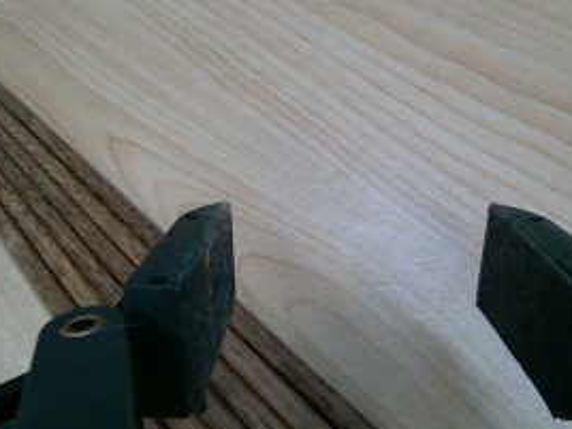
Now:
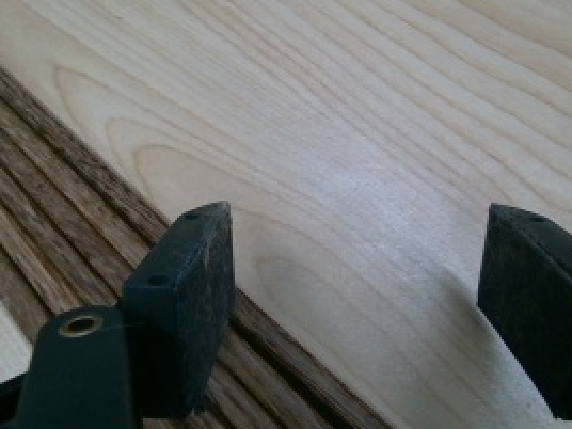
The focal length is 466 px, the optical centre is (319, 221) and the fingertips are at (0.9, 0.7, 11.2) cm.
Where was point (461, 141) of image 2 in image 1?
[466, 191]
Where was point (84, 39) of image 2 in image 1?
[134, 113]
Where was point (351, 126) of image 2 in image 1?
[366, 182]
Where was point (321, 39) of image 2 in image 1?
[338, 104]
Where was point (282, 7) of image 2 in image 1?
[303, 77]
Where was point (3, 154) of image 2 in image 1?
[70, 216]
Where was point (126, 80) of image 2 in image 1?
[170, 147]
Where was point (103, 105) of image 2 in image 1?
[151, 170]
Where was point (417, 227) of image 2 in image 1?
[427, 270]
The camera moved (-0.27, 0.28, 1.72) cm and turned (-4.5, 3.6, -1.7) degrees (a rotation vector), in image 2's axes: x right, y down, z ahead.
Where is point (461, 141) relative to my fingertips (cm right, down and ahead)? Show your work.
Same point in image 1: (466, 191)
Lens distortion: small
With the camera's turn undone = (466, 191) rotated by (4.5, -3.6, 1.7) degrees = (437, 159)
Shift in x = 437 - 461 = -24 px
Pixels from centre = 437 - 319 = 118 px
Depth = (focal length * move right - pixels from centre * move ahead) / shift = (466 * (-0.27) - 118 * 1.72) / (-24) = (-125.82 - 202.96) / (-24) = -328.78 / (-24) = 13.7 cm
Right of the camera = (x - centre x) * depth / focal length = (461 - 319) * 13.7 / 466 = 4.2 cm
Down from the camera = (y - centre y) * depth / focal length = (141 - 221) * 13.7 / 466 = -2.4 cm
Offset = (right, down, depth) - fingertips = (4.2, -2.4, 13.7) - (0.9, 0.7, 11.2) = (3.3, -3.1, 2.5) cm
Between the fingers? no
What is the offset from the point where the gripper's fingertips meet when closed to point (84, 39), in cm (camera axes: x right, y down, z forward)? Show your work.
Same point in image 1: (134, 113)
Lens distortion: small
With the camera's turn undone = (134, 113) rotated by (4.5, -3.6, 1.7) degrees = (99, 64)
Shift in y = 64 - 39 = 25 px
Pixels from centre = 64 - 221 = -157 px
Depth = (focal length * move down - pixels from centre * move ahead) / shift = (466 * 0.28 - (-157) * 1.72) / 25 = (130.48 - (-270.04)) / 25 = 400.52 / 25 = 16.0 cm
Right of the camera = (x - centre x) * depth / focal length = (84 - 319) * 16.0 / 466 = -8.1 cm
Down from the camera = (y - centre y) * depth / focal length = (39 - 221) * 16.0 / 466 = -6.2 cm
Offset = (right, down, depth) - fingertips = (-8.1, -6.2, 16.0) - (0.9, 0.7, 11.2) = (-9.0, -6.9, 4.8) cm
Between the fingers? no
